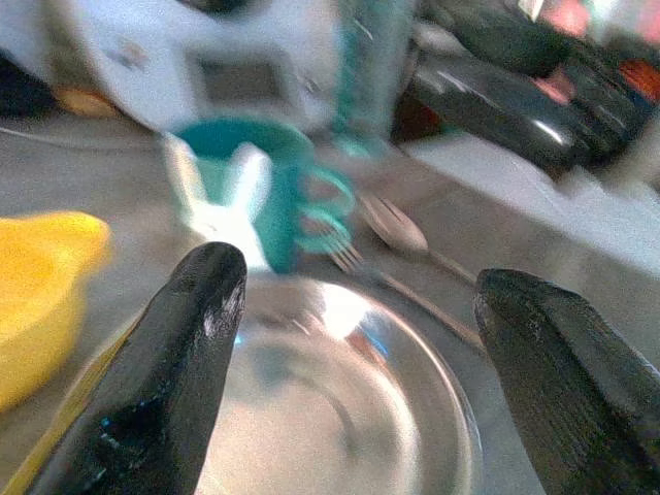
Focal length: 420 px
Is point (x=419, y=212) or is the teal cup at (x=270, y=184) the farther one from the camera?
point (x=419, y=212)

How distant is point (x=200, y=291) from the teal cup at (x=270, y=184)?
14.0 centimetres

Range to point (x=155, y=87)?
40.1 centimetres

